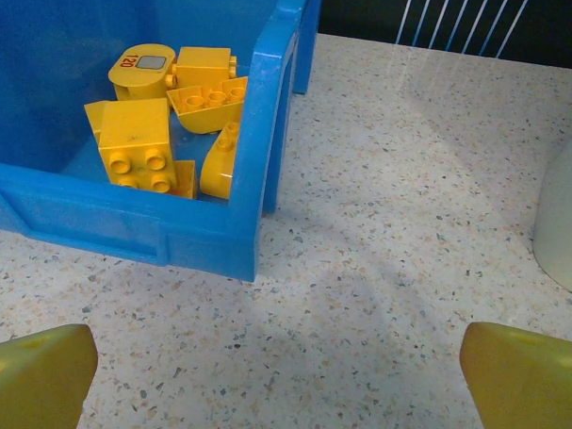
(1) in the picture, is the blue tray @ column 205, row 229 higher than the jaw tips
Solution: yes
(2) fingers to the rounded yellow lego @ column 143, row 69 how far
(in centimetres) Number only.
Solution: 23.1
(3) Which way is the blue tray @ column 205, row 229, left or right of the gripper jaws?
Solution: left
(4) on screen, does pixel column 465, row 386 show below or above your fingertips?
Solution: below
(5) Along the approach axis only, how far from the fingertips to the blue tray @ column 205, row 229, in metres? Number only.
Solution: 0.054
